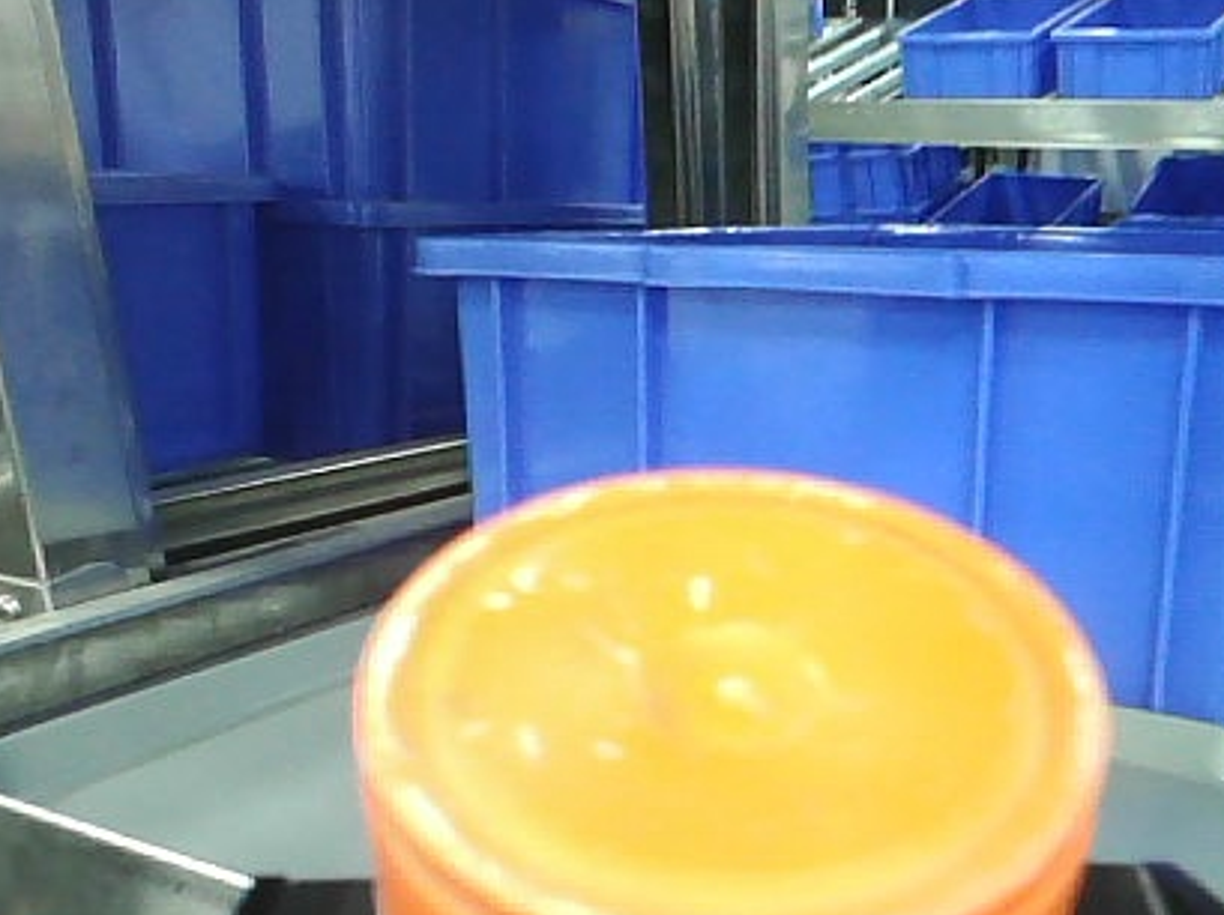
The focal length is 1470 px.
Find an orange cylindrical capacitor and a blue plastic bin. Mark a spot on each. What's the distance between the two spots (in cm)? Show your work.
Orange cylindrical capacitor: pixel (731, 766), depth ≈ 8.6 cm
Blue plastic bin: pixel (935, 408), depth ≈ 53.2 cm
Offset across the image ≈ 11.0 cm
Depth offset = 53.2 − 8.6 = 44.6 cm
Distance = √(offset across the image² + depth offset²) = √(11.0² + 44.6²) = 45.9 cm
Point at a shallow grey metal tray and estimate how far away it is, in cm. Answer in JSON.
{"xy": [190, 766], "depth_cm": 50.0}
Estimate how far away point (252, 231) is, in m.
0.920
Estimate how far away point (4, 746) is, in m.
0.474
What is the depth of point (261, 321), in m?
0.948
